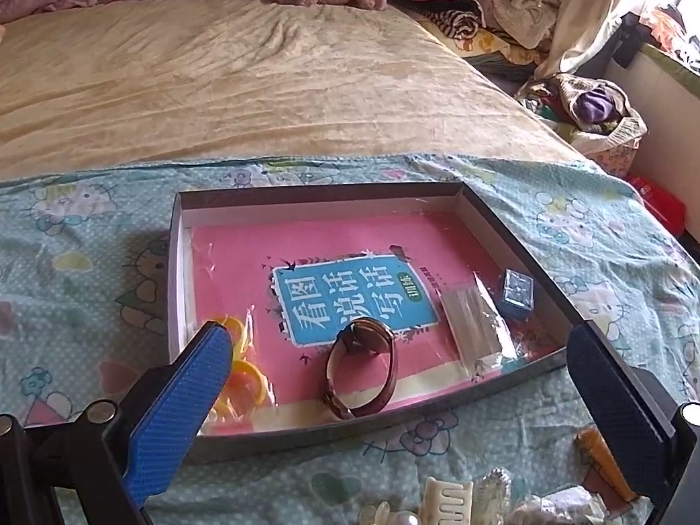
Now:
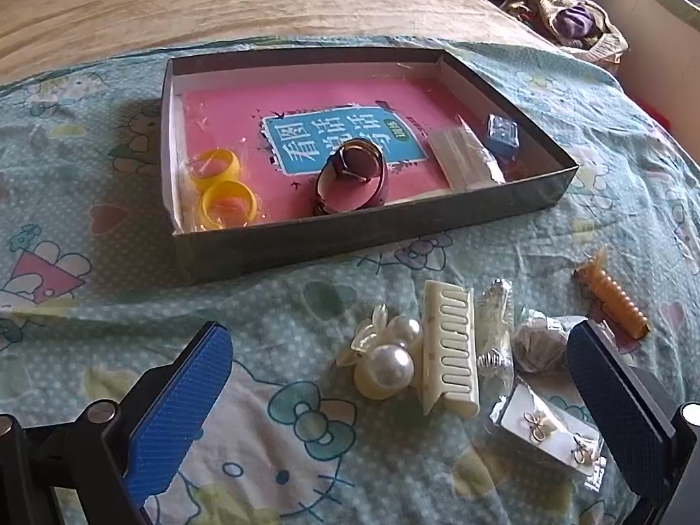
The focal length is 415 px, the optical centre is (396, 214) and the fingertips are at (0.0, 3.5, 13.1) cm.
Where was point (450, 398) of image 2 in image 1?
out of view
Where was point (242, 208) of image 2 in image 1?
[252, 387]
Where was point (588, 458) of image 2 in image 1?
out of view
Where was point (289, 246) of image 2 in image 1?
[298, 441]
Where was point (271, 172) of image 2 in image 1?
[280, 342]
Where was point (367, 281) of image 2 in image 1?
[372, 471]
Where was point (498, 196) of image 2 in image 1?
[506, 378]
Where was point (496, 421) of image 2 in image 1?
out of view
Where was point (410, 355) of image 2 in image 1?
out of view
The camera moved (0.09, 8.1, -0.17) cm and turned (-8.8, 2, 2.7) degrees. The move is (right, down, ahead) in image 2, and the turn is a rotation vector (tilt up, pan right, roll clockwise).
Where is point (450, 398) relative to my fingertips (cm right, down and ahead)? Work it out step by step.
In image 1: out of view, so can't triangulate
Estimated depth: about 17.4 cm
Right of the camera: about 2.5 cm
Down from the camera: about 8.4 cm
Offset = (right, down, depth) - fingertips = (2.5, 8.4, 17.4) - (0.0, 3.5, 13.1) = (2.5, 4.9, 4.3) cm
Is that point where the fingertips would close? no
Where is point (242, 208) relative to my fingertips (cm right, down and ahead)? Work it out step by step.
In image 1: (252, 387)
Lens distortion: too large to triangulate
Estimated depth: about 24.4 cm
Right of the camera: about -9.5 cm
Down from the camera: about -0.3 cm
Offset = (right, down, depth) - fingertips = (-9.5, -0.3, 24.4) - (0.0, 3.5, 13.1) = (-9.5, -3.8, 11.3) cm
Is that point where the fingertips would close? no
